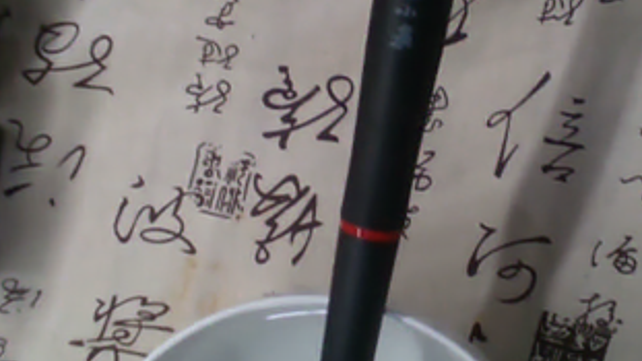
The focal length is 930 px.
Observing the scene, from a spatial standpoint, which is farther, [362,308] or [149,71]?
[149,71]

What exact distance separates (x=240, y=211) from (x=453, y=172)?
0.10 meters

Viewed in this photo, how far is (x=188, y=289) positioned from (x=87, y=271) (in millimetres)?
48

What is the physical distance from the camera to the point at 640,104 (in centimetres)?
39.6

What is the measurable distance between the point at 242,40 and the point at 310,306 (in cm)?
13.2

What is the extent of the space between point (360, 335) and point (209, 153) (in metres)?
0.14

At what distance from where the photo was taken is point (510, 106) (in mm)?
406

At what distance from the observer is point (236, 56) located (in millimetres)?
424

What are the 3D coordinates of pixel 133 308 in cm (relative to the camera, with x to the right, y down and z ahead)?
(-8.5, 5.8, 44.3)

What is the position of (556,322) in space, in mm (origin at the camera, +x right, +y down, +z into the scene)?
(104, 63, 407)

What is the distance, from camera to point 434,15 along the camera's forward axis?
0.964 feet

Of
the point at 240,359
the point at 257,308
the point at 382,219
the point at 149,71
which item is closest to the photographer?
the point at 382,219

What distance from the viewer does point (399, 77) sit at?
0.30 meters

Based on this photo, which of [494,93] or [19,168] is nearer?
[494,93]

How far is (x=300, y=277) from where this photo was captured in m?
0.43

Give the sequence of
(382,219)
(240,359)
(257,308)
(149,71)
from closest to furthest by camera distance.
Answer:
(382,219) < (257,308) < (240,359) < (149,71)

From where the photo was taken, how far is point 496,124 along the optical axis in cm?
40.7

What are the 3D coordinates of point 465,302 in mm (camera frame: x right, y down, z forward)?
(64, 54, 415)

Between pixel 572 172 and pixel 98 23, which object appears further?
pixel 98 23

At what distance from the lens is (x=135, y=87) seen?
0.43 meters

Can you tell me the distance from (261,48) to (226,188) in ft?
0.21

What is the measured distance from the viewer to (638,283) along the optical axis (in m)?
0.40
